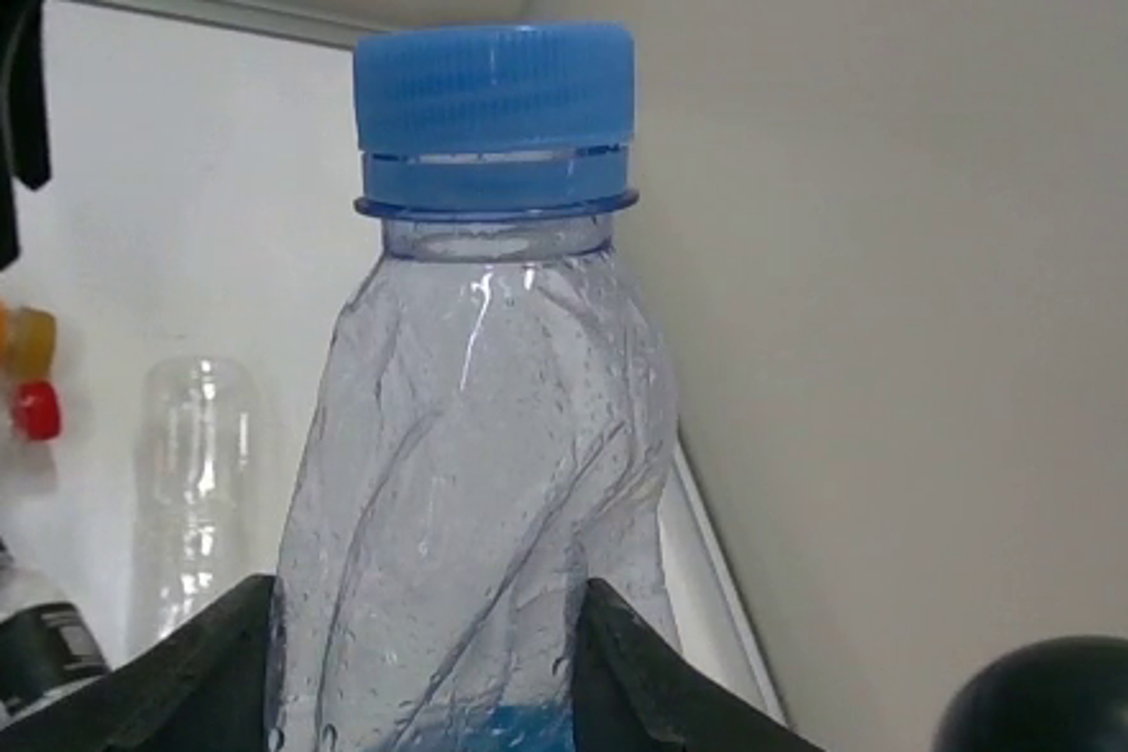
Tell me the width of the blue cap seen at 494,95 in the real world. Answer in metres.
0.020 m
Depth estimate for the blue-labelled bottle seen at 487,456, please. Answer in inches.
4.9 in
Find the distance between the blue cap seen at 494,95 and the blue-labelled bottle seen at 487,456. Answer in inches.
1.7 in
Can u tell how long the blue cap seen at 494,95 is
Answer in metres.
0.032 m
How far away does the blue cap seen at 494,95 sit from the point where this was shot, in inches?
4.3 in
